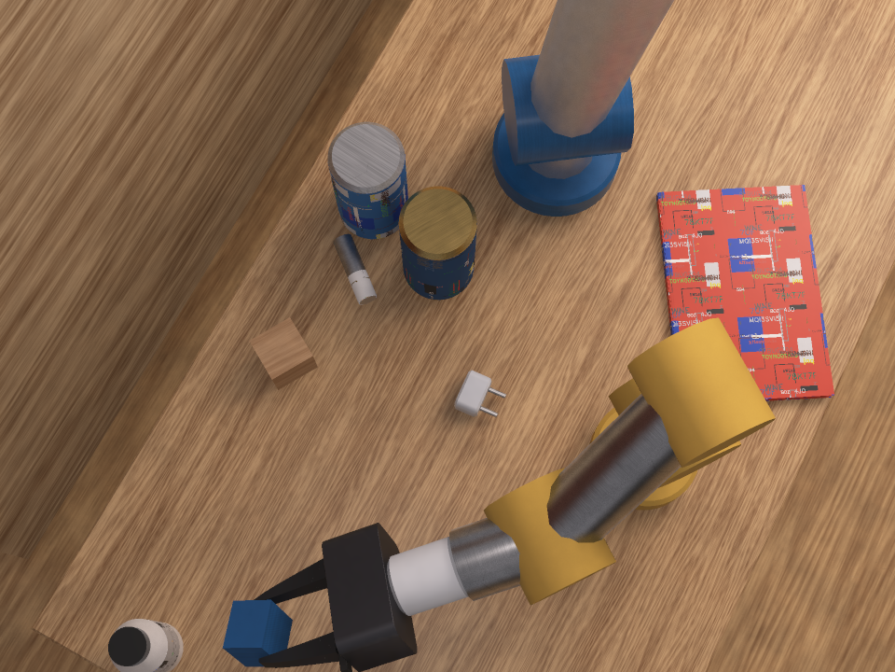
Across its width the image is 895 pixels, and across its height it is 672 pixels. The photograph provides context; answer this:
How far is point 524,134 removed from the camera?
1021mm

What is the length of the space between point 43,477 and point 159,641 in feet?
2.575

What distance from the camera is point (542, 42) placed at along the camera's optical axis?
3.945 feet

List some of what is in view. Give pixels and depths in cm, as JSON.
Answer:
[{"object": "charger", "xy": [475, 395], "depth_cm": 108.7}, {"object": "can", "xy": [368, 178], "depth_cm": 103.3}]

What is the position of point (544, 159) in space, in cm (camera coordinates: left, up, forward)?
(-8.4, 15.2, 105.0)

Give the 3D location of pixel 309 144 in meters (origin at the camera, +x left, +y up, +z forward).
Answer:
(0.222, 0.307, 1.958)

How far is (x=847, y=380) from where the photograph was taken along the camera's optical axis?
1857 mm

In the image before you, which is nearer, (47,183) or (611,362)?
(611,362)

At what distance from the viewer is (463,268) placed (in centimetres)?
106.6

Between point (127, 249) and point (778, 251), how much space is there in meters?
0.850

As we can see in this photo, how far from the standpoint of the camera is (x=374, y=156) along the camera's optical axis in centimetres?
103.8

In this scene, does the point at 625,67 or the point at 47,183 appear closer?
the point at 625,67

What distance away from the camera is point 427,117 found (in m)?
1.181

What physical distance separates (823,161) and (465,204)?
1.239 feet

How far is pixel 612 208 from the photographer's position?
1.156 meters

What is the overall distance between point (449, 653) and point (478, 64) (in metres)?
0.558

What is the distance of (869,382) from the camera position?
1.856 metres

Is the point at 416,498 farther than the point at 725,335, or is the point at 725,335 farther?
the point at 416,498
